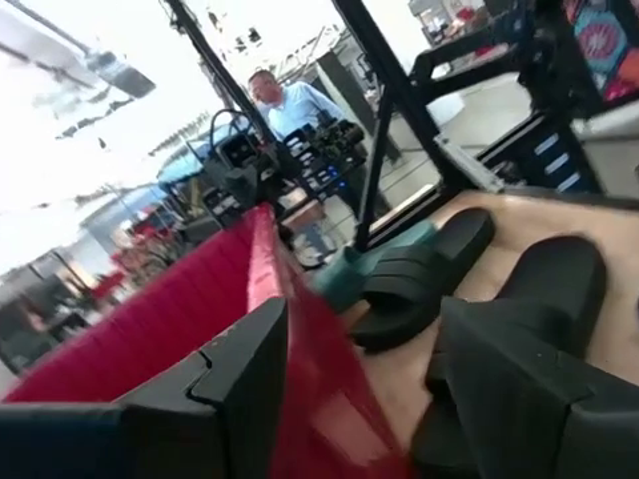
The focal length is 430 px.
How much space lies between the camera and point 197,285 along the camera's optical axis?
60.9cm

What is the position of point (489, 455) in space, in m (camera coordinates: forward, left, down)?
(0.080, -0.032, 0.041)

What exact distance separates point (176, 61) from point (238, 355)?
5859 mm

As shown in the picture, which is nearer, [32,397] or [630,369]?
[630,369]

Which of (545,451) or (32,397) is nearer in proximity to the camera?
(545,451)

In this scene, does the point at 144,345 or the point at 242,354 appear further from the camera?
the point at 144,345

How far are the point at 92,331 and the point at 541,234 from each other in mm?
600

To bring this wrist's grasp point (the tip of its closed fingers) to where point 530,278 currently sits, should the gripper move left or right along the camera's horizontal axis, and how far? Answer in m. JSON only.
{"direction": "right", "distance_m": 0.181}

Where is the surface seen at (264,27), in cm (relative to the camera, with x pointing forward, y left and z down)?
(463.7, 59.0, -227.6)

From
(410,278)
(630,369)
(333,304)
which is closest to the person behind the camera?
(630,369)

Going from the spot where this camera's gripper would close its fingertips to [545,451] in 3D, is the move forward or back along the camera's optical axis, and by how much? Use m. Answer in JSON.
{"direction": "back", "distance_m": 0.046}

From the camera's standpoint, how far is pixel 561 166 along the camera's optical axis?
825 millimetres

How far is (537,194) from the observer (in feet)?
1.96

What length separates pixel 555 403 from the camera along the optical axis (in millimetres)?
60

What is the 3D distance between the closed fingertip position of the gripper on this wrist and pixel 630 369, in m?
0.28

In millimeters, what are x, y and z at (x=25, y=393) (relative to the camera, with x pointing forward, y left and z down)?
(576, 390, 204)

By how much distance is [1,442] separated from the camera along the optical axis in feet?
0.12

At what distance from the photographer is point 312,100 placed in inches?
109.06

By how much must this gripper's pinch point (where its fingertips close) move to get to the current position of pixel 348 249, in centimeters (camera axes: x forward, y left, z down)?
(62.9, -3.6, -0.3)

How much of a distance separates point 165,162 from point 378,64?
5132mm

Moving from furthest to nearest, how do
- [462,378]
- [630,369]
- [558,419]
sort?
[630,369]
[462,378]
[558,419]

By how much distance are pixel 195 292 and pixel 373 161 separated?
0.39 meters

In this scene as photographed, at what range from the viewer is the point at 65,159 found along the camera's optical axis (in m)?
5.23

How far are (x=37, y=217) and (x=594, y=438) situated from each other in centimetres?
623.4

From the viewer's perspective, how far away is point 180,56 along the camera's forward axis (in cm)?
525.7

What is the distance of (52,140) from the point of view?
5172mm

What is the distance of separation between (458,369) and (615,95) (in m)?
3.91
